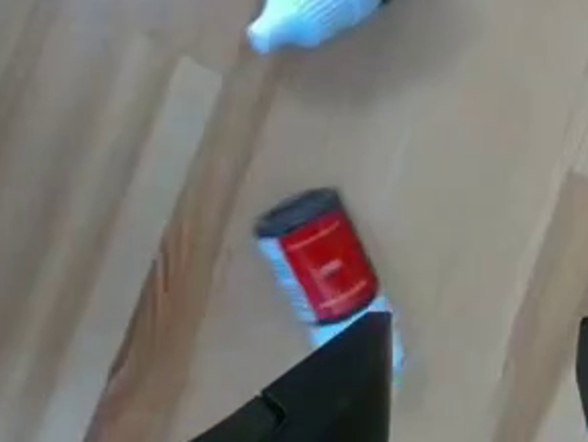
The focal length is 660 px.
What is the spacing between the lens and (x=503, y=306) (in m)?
0.176

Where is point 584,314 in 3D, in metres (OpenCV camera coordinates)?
(0.088, 0.029, 0.187)

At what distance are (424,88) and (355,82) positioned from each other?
1.9cm

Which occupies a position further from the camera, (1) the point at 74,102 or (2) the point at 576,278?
(2) the point at 576,278

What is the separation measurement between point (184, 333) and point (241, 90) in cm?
5.2

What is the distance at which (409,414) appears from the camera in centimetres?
17.0

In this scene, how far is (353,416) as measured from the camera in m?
0.073

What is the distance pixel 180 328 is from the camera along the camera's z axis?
147mm

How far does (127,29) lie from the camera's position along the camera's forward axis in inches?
5.32

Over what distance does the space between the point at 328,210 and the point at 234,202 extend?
2.0 cm

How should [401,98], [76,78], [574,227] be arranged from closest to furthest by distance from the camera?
1. [76,78]
2. [401,98]
3. [574,227]

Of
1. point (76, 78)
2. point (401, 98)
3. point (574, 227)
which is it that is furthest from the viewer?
point (574, 227)

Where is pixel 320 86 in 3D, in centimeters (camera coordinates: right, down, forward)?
(0.6, -3.0, 14.9)

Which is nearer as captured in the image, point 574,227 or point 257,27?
point 257,27

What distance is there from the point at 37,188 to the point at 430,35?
0.297 ft

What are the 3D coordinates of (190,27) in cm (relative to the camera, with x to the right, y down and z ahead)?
(-2.0, -3.8, 13.9)

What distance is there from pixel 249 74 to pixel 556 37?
0.281ft

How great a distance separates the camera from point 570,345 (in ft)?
0.613

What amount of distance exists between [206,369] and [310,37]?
7.4 centimetres

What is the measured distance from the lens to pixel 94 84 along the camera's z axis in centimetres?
13.5

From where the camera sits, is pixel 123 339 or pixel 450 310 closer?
pixel 123 339

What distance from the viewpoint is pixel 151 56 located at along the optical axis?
13.7 centimetres

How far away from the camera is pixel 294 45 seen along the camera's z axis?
0.145 metres
